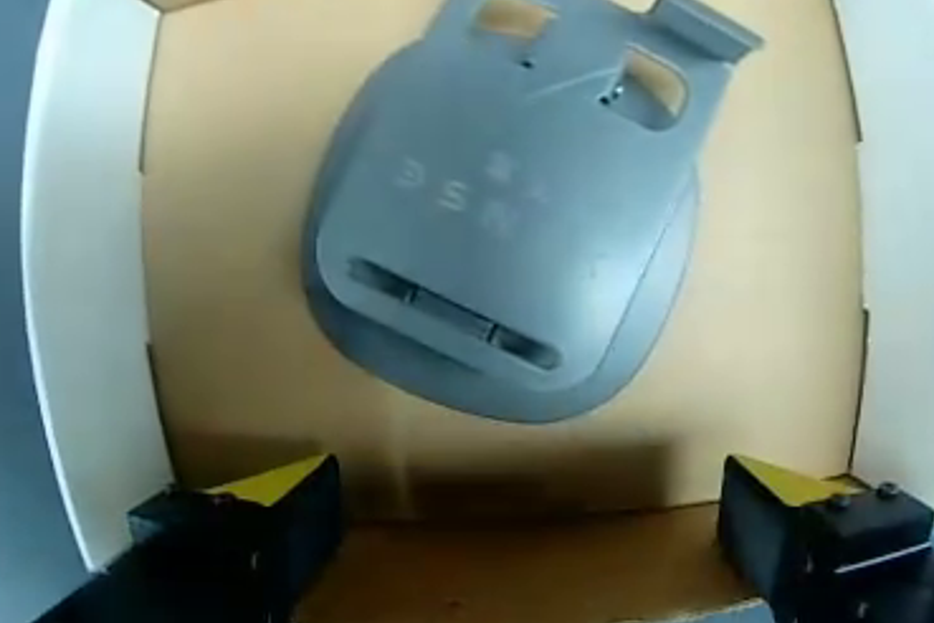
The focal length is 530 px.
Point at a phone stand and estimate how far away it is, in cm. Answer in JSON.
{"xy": [502, 251], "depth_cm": 9.8}
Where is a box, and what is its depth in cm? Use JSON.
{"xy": [105, 264], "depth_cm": 9.7}
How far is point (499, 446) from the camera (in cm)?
12.1
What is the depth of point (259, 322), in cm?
11.7
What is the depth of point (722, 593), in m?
0.089
